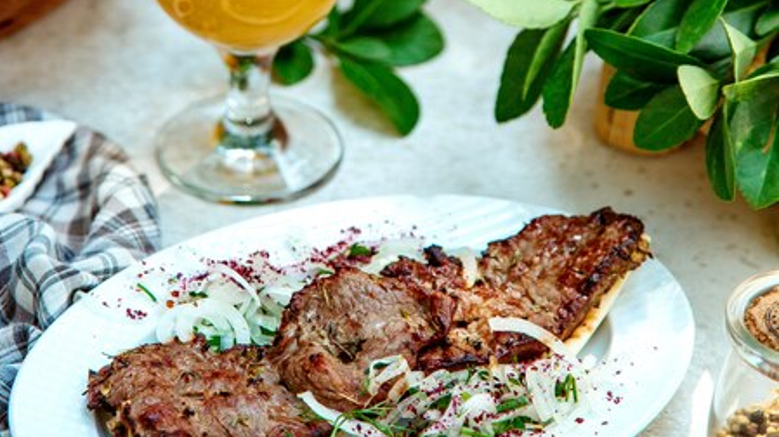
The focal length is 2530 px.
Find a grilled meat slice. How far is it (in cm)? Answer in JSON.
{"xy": [196, 413], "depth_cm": 87.9}
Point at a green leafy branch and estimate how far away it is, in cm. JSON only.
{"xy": [379, 28], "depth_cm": 113.4}
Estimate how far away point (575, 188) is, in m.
1.077
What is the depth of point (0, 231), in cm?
99.9
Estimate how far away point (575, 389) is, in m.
0.903
